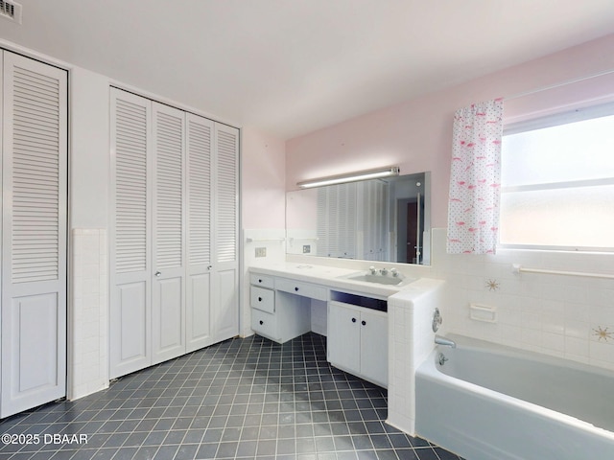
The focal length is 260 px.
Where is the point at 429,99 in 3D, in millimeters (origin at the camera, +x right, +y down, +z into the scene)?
(1022, -1094, 2207)

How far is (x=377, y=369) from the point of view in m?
1.95

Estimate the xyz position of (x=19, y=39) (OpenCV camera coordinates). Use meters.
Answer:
(-1.75, -1.16, 1.61)

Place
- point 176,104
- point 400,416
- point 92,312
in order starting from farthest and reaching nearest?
point 176,104
point 92,312
point 400,416

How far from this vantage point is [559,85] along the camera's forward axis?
1.68 meters

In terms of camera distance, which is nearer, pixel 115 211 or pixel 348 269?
pixel 115 211

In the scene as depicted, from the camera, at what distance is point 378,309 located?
87.4 inches

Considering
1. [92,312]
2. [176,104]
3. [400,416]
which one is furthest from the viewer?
[176,104]

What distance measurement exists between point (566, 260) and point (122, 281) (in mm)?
3148

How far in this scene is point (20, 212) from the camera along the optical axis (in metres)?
1.69

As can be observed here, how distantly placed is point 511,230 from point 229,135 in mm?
2686

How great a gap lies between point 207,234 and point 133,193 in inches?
28.8

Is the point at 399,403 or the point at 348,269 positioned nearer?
the point at 399,403

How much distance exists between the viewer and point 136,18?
4.72 feet

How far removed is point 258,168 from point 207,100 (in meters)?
0.91

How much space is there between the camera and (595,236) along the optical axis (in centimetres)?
163

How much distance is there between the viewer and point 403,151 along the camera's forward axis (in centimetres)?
237

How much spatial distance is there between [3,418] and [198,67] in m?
2.61

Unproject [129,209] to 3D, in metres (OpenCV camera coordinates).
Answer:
(-1.43, -0.17, 2.14)

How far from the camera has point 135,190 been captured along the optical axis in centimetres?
217

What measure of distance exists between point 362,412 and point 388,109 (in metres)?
2.47

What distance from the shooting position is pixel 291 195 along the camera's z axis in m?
3.36

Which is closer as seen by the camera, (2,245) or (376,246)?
(2,245)
